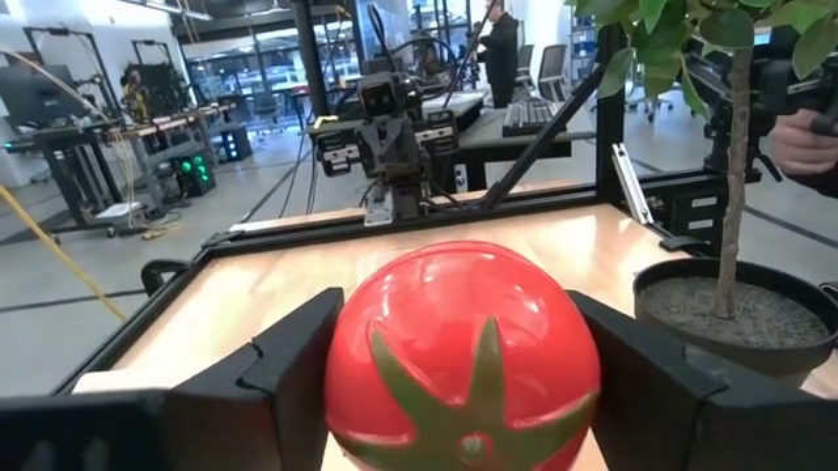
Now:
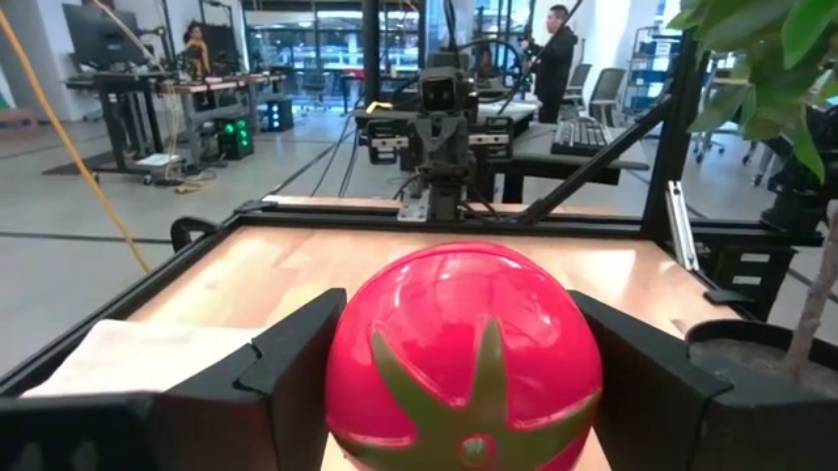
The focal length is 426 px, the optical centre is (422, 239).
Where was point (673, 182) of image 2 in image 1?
[617, 145]
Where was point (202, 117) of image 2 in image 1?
[156, 159]
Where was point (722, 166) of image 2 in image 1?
[673, 122]
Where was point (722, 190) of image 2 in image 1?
[676, 144]
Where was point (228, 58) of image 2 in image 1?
[173, 95]
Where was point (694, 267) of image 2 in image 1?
[649, 220]
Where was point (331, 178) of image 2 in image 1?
[296, 197]
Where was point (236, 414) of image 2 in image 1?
on the gripper
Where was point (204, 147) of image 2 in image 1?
[164, 189]
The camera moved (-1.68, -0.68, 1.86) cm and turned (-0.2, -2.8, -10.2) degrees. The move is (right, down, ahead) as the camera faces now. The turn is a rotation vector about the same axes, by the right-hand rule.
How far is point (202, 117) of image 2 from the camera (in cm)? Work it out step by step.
Match in image 1: (156, 159)
Lens distortion: small
Without the rotation = (156, 159) rotated by (0.2, 2.8, 10.2) degrees = (202, 117)
Disparity in x = 202 - 202 = 0 px, too small to triangulate
Depth by eye ≈ 374.9 cm
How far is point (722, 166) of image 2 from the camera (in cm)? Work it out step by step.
Match in image 1: (673, 122)
Lens distortion: small
Without the rotation = (673, 122) rotated by (0.2, 2.8, 10.2) degrees = (720, 166)
Disparity in x = 720 - 722 = -2 px, too small to triangulate
Depth by eye ≈ 393.8 cm
